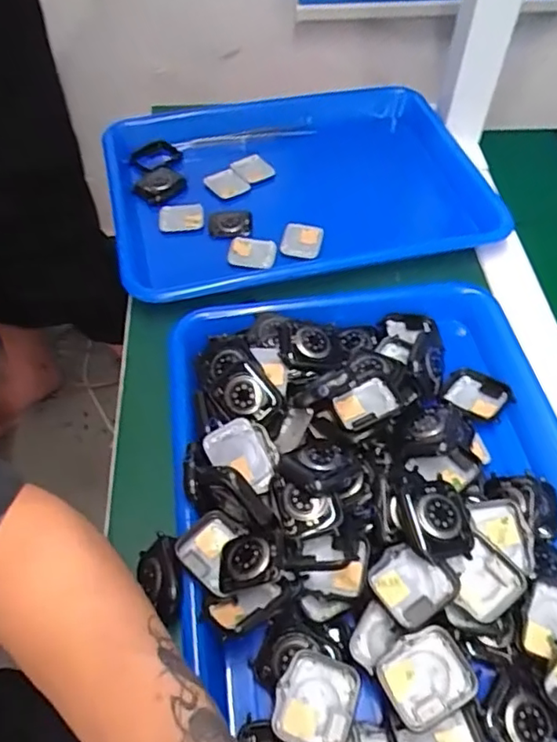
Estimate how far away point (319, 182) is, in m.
0.531
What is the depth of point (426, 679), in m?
0.288
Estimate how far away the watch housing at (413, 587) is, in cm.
31.3
